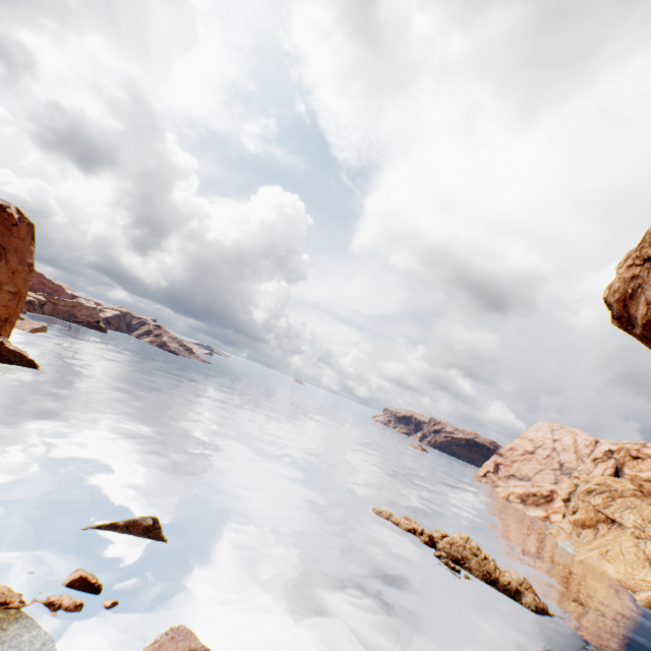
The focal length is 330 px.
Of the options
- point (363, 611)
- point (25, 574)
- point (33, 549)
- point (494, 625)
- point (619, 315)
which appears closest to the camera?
point (25, 574)

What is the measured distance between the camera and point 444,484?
244 ft

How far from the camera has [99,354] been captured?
70.3 m

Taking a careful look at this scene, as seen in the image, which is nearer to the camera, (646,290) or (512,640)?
(646,290)

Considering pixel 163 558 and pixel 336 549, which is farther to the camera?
pixel 336 549

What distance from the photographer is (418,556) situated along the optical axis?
1189 inches

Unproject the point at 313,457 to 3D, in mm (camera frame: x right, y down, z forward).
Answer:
(-1900, 21398, 52875)

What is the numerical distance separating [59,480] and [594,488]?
8726 centimetres

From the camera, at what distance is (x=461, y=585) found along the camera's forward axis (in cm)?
2788

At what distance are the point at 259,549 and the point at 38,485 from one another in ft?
46.3

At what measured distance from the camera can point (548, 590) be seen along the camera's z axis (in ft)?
113

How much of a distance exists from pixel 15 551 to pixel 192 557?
316 inches

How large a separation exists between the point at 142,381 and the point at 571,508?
8777cm

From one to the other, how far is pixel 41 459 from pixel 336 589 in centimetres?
2168

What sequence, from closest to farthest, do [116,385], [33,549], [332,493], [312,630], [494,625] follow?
[33,549], [312,630], [494,625], [332,493], [116,385]

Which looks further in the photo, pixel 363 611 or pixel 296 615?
pixel 363 611

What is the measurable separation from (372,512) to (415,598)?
48.0 feet

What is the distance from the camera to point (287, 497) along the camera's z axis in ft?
106

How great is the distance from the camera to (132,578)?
1546cm

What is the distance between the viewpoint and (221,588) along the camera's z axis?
55.8ft

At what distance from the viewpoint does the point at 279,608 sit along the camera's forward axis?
17.1 metres

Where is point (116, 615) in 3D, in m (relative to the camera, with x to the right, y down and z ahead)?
(-8.53, 11.86, 13.29)

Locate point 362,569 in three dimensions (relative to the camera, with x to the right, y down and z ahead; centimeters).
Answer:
(277, 1820, 2431)
